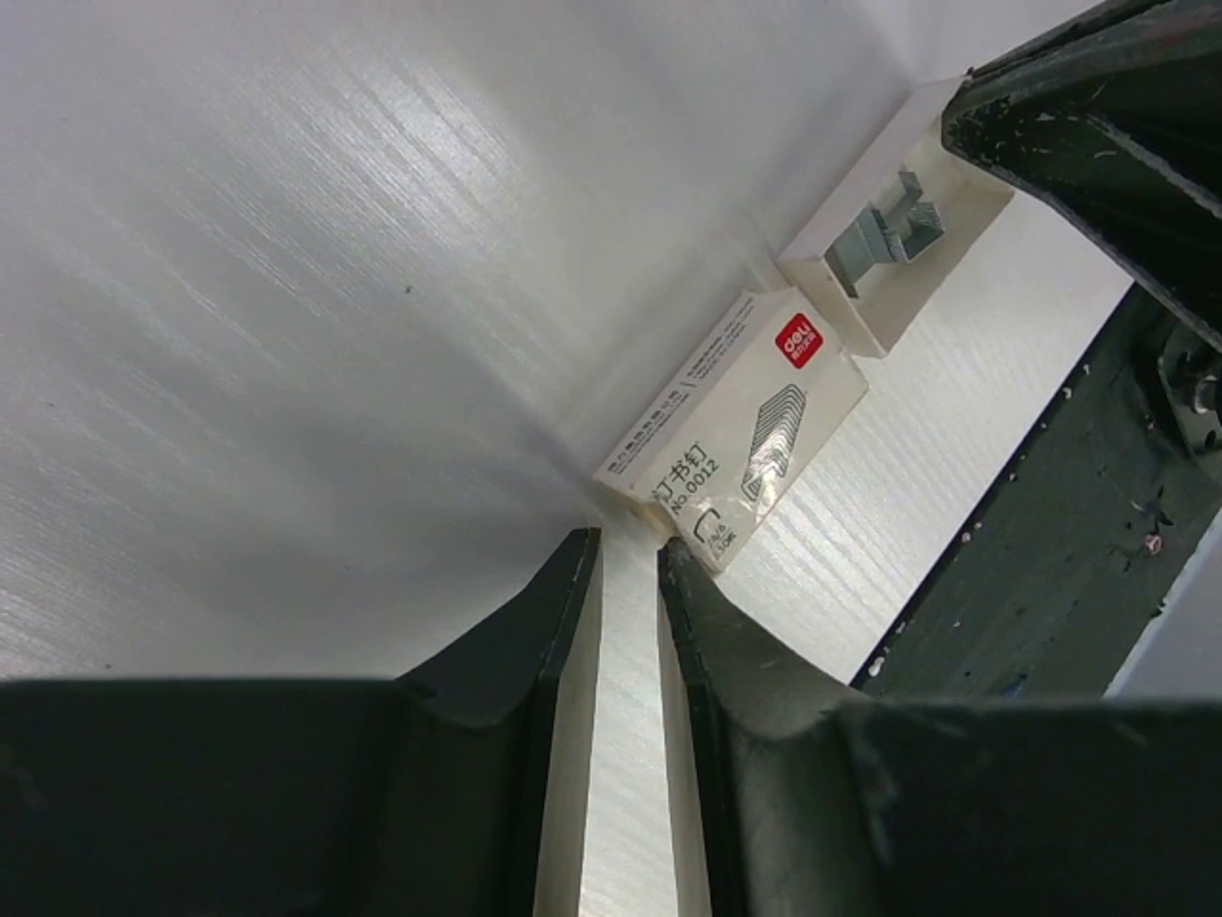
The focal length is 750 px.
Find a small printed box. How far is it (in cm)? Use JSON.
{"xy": [770, 383], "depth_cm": 14.2}
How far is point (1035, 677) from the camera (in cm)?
24.7
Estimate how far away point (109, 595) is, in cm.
11.3
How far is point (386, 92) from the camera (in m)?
0.115
